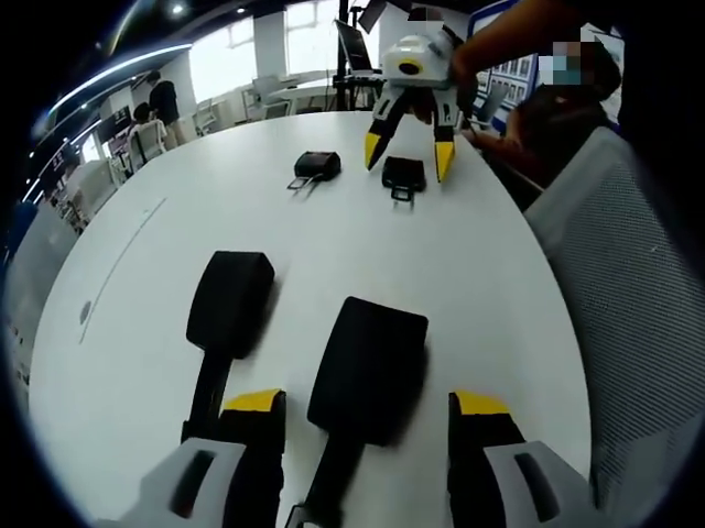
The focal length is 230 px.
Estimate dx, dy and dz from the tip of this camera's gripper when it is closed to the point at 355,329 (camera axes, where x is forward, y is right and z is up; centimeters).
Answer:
(0.2, -0.8, 3.3)

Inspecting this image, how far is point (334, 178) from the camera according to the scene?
26.4 centimetres

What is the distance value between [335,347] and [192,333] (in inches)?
3.94

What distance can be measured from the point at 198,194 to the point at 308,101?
242.1 cm

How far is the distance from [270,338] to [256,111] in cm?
475.5

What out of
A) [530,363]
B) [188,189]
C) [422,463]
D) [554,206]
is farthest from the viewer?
[188,189]

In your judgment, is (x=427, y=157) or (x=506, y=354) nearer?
(x=506, y=354)

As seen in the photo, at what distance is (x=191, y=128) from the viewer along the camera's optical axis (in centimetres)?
221.9

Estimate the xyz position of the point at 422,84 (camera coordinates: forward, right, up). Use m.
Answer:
(0.197, 0.070, 0.234)

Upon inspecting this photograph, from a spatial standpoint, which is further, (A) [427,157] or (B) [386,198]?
(A) [427,157]

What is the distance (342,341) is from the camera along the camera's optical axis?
115 mm

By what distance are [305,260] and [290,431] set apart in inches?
5.04

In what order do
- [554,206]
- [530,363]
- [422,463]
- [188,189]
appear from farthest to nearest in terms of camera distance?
1. [188,189]
2. [554,206]
3. [530,363]
4. [422,463]

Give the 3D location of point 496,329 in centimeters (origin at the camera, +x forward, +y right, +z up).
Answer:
(14.6, 9.6, -3.5)

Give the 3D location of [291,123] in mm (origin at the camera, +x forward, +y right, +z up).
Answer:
(463, -178, 389)

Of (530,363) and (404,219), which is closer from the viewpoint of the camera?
(530,363)

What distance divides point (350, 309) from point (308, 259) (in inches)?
3.08

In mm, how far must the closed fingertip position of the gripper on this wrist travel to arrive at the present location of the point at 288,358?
56

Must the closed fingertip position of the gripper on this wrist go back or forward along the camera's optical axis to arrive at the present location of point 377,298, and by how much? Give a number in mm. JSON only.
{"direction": "forward", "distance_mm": 47}

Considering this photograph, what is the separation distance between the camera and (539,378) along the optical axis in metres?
0.120

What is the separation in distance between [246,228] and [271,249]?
49mm

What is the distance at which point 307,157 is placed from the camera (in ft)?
0.846

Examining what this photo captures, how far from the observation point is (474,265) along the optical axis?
0.595 ft

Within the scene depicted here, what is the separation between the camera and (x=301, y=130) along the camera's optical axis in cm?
41.2

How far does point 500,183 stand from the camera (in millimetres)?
278

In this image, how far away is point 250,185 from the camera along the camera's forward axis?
26.6cm

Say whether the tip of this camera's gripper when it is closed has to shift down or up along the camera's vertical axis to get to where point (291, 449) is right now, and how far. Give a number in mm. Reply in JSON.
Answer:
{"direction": "down", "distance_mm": 37}
